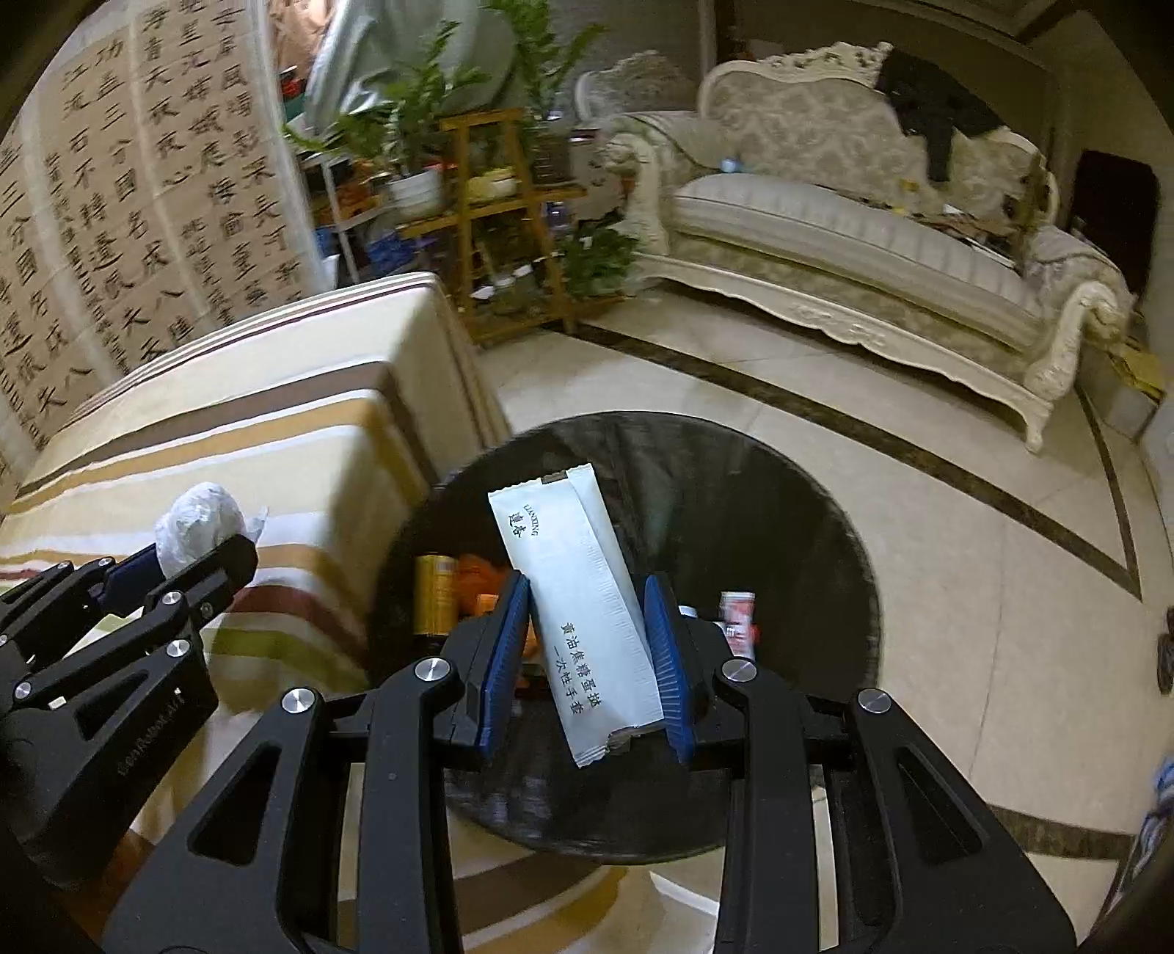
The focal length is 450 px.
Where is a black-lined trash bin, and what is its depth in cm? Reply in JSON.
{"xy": [771, 500], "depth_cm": 27.5}
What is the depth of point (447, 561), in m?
0.254
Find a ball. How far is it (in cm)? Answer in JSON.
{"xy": [200, 522], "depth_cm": 10.8}
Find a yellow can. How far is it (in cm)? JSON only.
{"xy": [434, 602], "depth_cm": 23.9}
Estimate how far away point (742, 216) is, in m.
1.163
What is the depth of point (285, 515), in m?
0.173
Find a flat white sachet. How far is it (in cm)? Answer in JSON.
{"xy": [580, 602], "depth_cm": 11.7}
